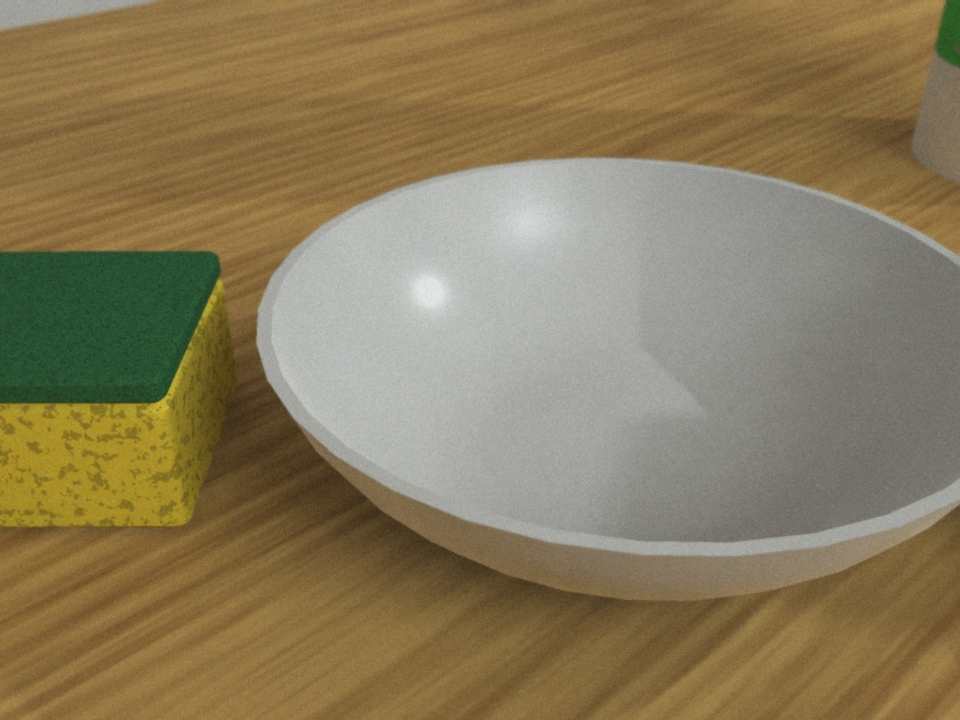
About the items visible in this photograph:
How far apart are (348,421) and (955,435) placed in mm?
126

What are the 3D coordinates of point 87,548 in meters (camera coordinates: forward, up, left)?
(0.220, -0.040, 0.084)

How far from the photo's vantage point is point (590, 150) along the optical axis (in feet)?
1.36

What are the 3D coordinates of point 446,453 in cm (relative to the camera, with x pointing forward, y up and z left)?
(24.0, -2.2, 0.8)

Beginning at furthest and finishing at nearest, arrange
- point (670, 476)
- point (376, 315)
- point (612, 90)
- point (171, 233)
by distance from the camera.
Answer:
point (612, 90) → point (171, 233) → point (376, 315) → point (670, 476)

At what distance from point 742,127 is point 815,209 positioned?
0.18 metres

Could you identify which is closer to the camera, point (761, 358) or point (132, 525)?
point (132, 525)

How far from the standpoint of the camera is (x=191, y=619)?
203mm

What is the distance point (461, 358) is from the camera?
26.8cm

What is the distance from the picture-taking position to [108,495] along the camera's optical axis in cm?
21.8

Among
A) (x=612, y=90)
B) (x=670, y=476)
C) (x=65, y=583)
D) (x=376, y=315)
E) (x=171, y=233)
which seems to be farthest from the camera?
(x=612, y=90)

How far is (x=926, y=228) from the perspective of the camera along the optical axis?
1.161ft

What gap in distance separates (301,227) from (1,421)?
0.530 feet

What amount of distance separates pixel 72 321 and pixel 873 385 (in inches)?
7.18

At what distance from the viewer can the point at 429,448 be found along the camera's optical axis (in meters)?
0.24

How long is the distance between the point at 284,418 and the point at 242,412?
0.01 metres

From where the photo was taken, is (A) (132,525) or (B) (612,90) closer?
(A) (132,525)

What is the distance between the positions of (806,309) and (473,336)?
0.09m

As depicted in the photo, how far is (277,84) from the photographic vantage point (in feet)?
1.60

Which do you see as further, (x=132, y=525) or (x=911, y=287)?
(x=911, y=287)

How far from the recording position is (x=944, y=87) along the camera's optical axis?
38.5 centimetres

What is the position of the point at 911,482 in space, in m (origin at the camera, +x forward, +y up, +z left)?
(0.206, -0.025, -0.086)

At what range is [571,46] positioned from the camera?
0.54m
